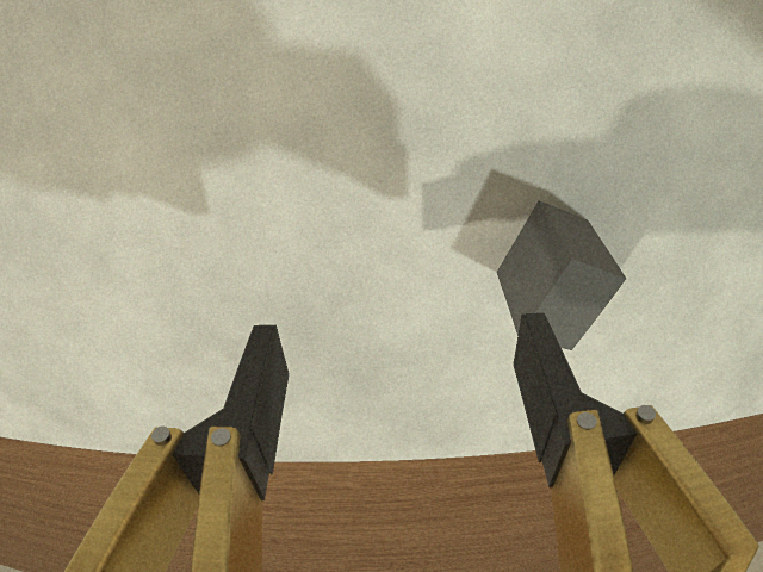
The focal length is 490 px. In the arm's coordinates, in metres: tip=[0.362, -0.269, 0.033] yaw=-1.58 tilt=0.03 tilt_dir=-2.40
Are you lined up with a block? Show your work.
Block: at (559, 273)
Going straight down, the gripper lands at: (391, 227)
Offset right in the image ≈ 0.055 m
Offset up in the image ≈ 0.003 m
Image right, in the arm's axes = (cos(yaw), sin(yaw)) = (cos(-1.58), sin(-1.58)) = (-0.009, -1.000)
Image up, in the arm's axes = (-sin(yaw), cos(yaw)) = (1.000, -0.009)
Move = offset right × image right + offset up × image up = 0.055 × (-0.009, -1.000) + 0.003 × (1.000, -0.009) = (0.003, -0.055) m
Target = tip + move = (0.362, -0.269) + (0.003, -0.055) = (0.365, -0.324) m
Length of the move = √(0.003² + (-0.055)²) = 0.055 m
Lined up (within 0.02 m)? 0.055 ≥ 0.02, so no
